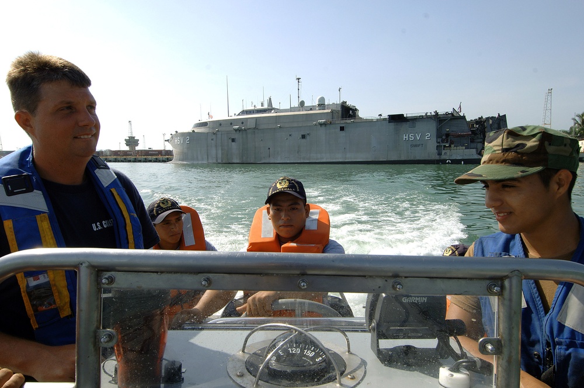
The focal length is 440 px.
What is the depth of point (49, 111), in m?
1.146
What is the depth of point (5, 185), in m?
1.065
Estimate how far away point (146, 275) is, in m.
0.802
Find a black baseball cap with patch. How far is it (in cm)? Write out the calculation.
Position in the image: (287, 188)
Opposite edges: (267, 190), (303, 187)
Size in the image = √((303 - 267)² + (190 - 187)²) = 36 px
Physical size ≈ 15.9 cm
Depth = focal length × physical size / size in the image = 440 × 15.9 / 36 = 194.3 cm
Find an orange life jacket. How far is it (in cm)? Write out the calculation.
Position in the image: (186, 244)
Opposite edges: (171, 319), (193, 209)
Size in the image = √((193 - 171)² + (319 - 209)²) = 112 px
Physical size ≈ 59.5 cm
Depth = focal length × physical size / size in the image = 440 × 59.5 / 112 = 233.8 cm
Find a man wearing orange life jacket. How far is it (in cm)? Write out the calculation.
Position in the image: (278, 239)
Opposite edges: (177, 327), (310, 204)
Size in the image = √((310 - 177)² + (327 - 204)²) = 181 px
Physical size ≈ 81.0 cm
Depth = focal length × physical size / size in the image = 440 × 81.0 / 181 = 196.9 cm
